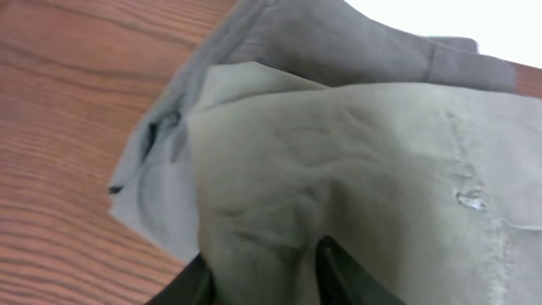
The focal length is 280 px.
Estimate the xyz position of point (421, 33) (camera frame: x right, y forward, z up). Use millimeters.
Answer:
(138, 253, 111)

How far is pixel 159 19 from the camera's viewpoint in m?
0.292

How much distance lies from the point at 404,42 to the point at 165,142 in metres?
0.232

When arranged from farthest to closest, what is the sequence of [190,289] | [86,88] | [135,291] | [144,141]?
1. [86,88]
2. [144,141]
3. [135,291]
4. [190,289]

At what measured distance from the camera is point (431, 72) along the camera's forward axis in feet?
0.788

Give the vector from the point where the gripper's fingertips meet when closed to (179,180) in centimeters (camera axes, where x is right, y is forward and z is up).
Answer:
(-7.3, 12.1, 1.2)

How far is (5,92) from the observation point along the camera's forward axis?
266 mm

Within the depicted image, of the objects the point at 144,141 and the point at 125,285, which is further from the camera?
the point at 144,141

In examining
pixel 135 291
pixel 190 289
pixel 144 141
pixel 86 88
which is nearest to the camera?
pixel 190 289

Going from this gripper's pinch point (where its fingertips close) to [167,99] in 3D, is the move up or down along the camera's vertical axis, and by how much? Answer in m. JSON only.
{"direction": "up", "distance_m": 0.085}

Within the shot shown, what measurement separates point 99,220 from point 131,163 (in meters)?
0.055

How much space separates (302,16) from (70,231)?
27.8 centimetres

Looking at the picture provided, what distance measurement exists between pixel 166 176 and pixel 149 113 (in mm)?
75

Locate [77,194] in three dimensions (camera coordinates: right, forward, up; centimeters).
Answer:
(-17.0, 23.7, -3.6)

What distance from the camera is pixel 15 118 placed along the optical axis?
0.845 feet

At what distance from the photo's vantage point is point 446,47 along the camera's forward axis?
9.69 inches

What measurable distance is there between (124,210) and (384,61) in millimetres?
255

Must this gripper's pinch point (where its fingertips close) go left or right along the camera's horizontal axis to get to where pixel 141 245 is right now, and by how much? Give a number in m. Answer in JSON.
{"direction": "left", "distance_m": 0.107}

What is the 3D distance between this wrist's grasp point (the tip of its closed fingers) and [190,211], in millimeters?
129

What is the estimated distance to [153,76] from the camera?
0.272 meters

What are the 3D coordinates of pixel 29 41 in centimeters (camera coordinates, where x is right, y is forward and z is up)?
(-25.3, 28.3, 11.6)

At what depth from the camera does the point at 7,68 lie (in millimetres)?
274

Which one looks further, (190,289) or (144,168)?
(144,168)

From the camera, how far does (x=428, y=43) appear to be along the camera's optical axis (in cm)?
24.9

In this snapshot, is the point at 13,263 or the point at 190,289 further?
the point at 13,263

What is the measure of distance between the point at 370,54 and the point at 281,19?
9.0cm

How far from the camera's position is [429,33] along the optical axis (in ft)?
0.821
